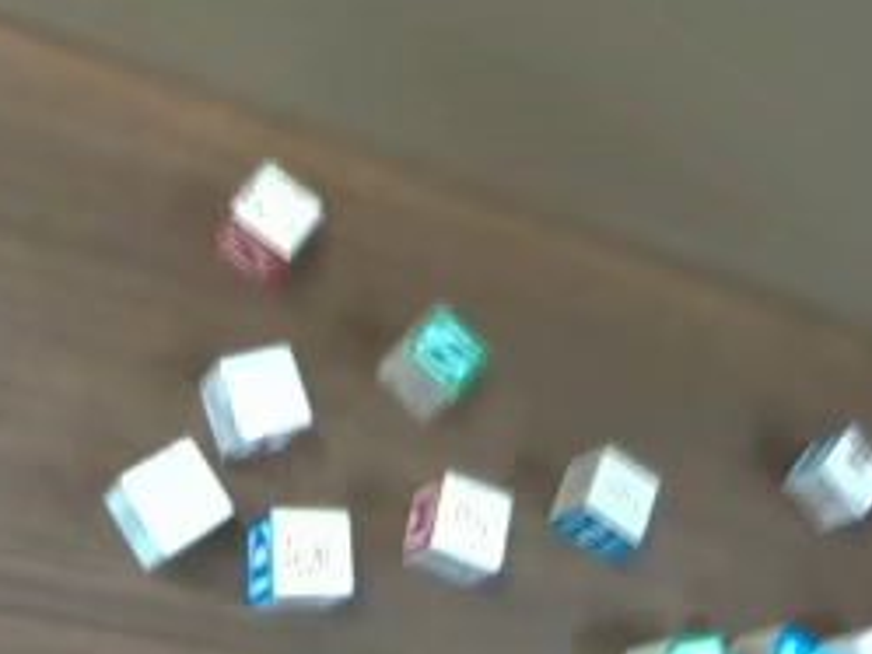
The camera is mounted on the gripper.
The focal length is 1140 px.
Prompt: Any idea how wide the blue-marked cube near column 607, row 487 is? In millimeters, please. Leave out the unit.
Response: 38

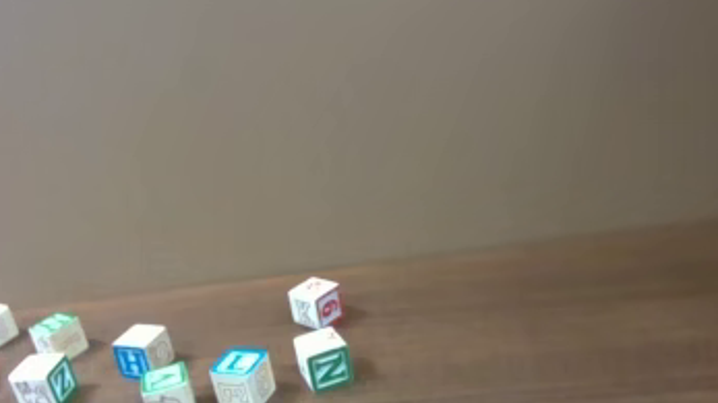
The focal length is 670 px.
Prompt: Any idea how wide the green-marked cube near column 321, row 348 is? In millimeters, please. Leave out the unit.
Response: 35

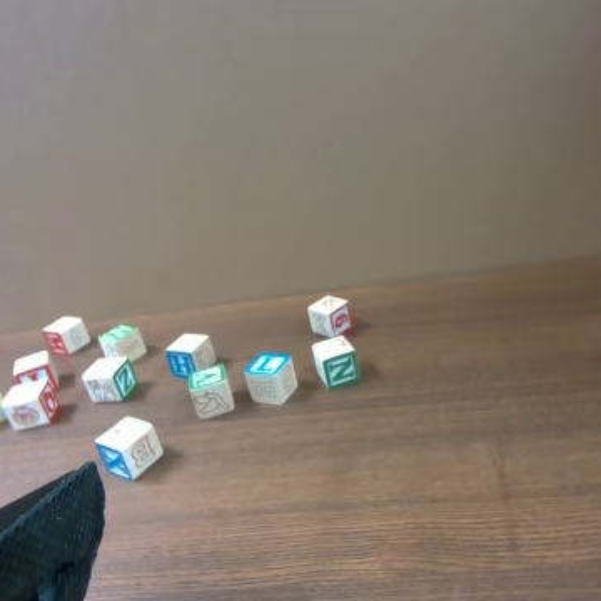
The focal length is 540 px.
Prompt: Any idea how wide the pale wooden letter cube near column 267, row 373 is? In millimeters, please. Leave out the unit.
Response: 39

